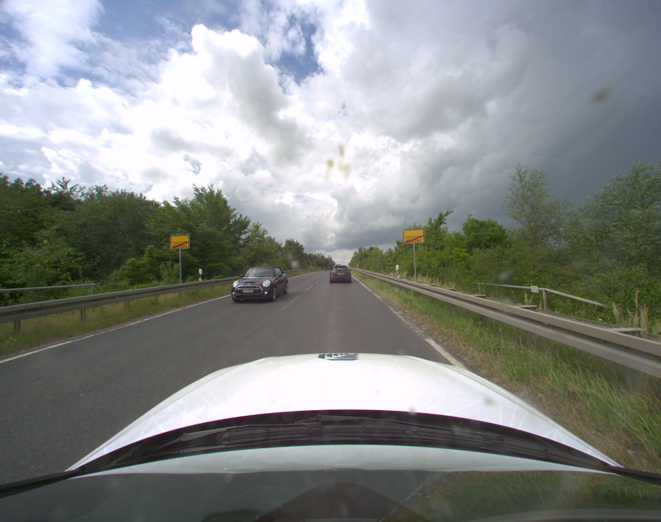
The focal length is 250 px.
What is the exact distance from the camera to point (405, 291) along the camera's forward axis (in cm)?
1058

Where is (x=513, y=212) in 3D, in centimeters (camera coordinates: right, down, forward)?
(1174, -304, 1623)

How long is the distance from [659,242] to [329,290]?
14440 mm

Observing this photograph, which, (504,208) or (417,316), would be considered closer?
(417,316)

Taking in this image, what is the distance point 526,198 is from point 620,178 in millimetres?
4056

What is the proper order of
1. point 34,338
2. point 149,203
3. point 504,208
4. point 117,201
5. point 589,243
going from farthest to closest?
point 149,203 > point 117,201 > point 504,208 > point 589,243 > point 34,338

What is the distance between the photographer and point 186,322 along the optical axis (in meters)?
6.74

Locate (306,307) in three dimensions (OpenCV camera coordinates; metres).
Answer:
(-1.00, 1.62, 8.57)

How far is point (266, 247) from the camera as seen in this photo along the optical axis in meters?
36.9

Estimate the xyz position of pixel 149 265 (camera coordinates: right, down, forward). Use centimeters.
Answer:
(-1193, 41, 1592)

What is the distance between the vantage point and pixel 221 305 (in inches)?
367

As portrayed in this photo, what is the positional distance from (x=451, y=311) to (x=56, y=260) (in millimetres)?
16943

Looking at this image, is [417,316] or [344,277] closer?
[417,316]

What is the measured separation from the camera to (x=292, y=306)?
28.5 ft

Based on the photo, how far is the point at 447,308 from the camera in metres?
6.31

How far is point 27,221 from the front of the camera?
73.9 ft

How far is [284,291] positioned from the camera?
39.2ft

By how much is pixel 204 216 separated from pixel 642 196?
2378cm

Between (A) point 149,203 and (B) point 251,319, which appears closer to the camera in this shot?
(B) point 251,319

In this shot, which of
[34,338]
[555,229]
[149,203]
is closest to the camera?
[34,338]

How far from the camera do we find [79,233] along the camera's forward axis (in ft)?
66.0

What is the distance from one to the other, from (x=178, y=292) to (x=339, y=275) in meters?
10.8

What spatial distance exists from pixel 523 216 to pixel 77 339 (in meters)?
19.8
